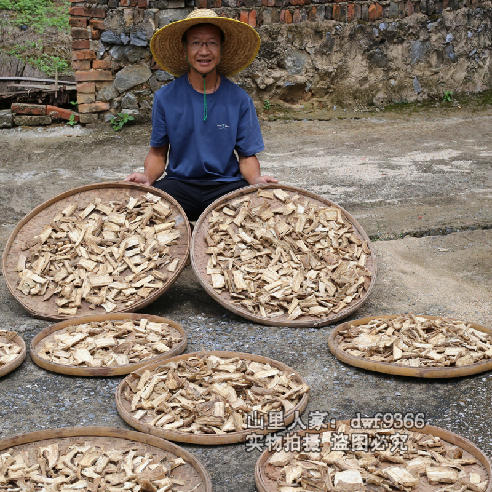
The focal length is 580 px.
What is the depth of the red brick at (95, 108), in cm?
660.2
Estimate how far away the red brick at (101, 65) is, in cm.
646.9
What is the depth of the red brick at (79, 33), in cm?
633.2
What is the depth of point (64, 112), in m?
6.62
